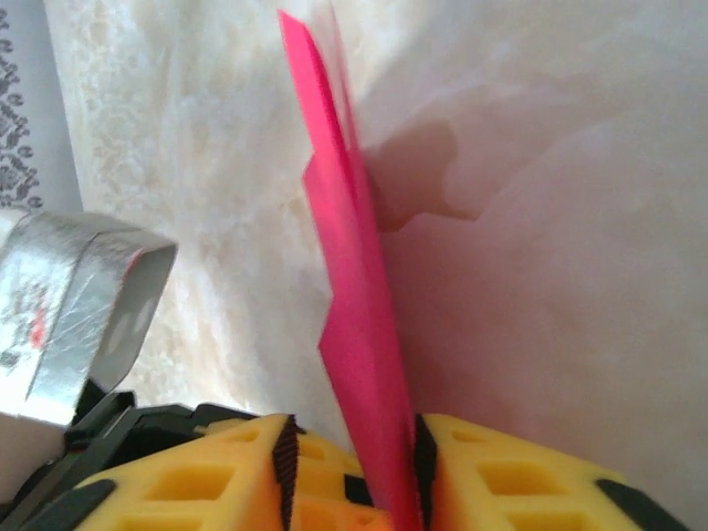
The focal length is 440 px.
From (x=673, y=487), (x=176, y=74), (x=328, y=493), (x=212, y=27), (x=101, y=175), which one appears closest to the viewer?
(x=673, y=487)

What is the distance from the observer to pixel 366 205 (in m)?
0.12

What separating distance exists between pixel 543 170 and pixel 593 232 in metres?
0.02

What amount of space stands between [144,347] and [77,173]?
0.25m

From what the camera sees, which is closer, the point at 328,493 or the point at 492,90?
the point at 492,90

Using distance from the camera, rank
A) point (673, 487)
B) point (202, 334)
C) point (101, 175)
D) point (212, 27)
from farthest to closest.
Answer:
1. point (101, 175)
2. point (202, 334)
3. point (212, 27)
4. point (673, 487)

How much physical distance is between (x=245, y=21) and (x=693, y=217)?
16.0 cm

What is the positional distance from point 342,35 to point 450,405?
0.354 ft

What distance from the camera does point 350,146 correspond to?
0.421 feet

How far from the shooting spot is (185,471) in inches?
2.74

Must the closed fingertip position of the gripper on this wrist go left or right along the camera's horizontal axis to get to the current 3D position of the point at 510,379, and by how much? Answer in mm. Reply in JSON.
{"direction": "right", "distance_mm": 36}

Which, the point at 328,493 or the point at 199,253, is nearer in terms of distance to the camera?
the point at 328,493

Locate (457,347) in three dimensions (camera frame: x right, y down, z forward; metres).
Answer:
(0.026, 0.020, 0.111)

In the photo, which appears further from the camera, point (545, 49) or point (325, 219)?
point (325, 219)

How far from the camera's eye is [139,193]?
1.018ft

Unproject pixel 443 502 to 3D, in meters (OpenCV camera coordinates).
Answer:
(0.014, 0.036, 0.068)

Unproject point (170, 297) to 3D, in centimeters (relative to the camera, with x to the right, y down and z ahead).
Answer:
(-12.4, 1.8, 29.3)

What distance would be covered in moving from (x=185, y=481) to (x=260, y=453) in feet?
0.04

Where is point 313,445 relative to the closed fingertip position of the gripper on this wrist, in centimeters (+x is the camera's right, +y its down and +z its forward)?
(-1.5, 2.5, 5.6)

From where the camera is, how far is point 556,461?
0.223ft

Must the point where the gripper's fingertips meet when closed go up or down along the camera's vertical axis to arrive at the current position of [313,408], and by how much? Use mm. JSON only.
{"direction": "down", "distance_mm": 19}

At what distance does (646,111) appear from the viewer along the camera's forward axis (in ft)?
0.23

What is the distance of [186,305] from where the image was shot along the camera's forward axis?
27.1 cm

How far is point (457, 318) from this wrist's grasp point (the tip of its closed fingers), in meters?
0.04

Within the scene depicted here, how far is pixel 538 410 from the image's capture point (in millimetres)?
96

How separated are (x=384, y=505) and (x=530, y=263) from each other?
85 mm

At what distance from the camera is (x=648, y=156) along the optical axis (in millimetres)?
72
